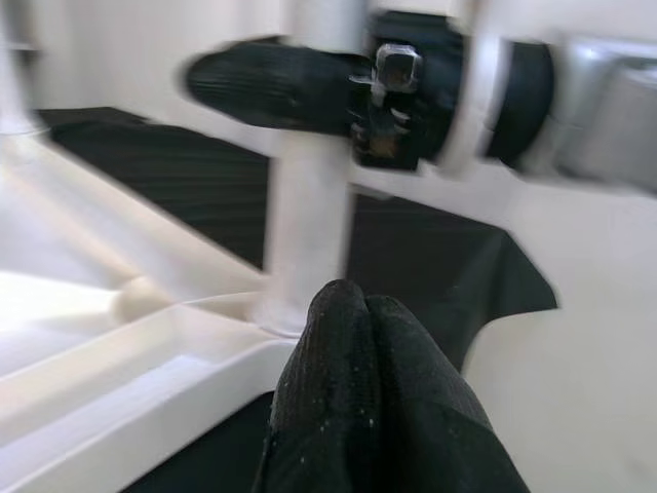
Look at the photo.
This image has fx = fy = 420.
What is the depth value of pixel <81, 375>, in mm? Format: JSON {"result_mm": 176}
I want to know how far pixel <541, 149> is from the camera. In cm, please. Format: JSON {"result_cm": 15.7}
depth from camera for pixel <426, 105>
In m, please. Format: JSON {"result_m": 0.142}
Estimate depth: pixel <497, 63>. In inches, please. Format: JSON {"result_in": 5.4}
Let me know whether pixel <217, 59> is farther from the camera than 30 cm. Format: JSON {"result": false}
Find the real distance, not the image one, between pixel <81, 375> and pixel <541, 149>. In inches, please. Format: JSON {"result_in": 8.2}
